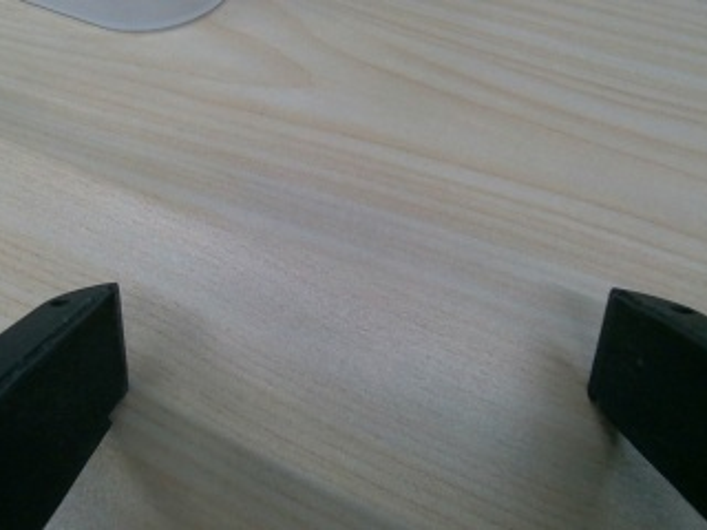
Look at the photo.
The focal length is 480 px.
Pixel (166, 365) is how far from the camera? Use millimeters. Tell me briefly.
The depth of pixel (166, 365) is 96 mm.
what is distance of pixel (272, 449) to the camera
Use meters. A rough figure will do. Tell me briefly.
The distance between the lens and pixel (272, 449) is 0.09 m.
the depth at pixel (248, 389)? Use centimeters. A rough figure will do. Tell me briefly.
Along the camera's viewing axis, pixel (248, 389) is 10 cm out.
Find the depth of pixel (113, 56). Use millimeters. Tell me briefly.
The camera is separated from pixel (113, 56) by 133 mm.
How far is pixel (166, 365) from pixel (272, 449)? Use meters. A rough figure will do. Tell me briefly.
The direct distance between pixel (166, 365) and pixel (272, 449) works out to 0.03 m.
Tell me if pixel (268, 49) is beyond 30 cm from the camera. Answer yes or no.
no
